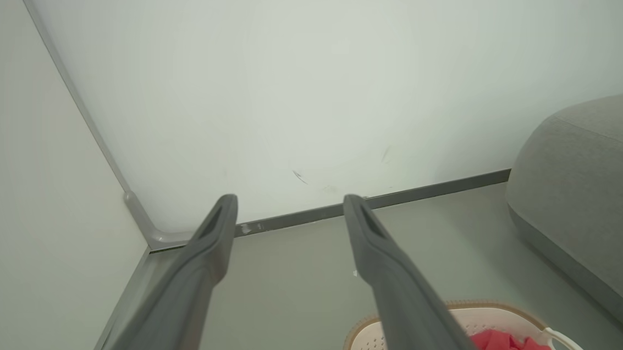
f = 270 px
### Can you tell how far point x=378, y=206 is from the camera?
roughly 0.897 m

### Can you tell how far point x=556, y=319 is from the camera?
roughly 0.537 m

### Can you tell how far point x=58, y=64 is from the camera?
roughly 0.544 m

### Can you tell how far point x=340, y=306 is from the camera?
roughly 0.623 m

### Can you tell how far point x=566, y=228 is from the camera?
roughly 0.523 m

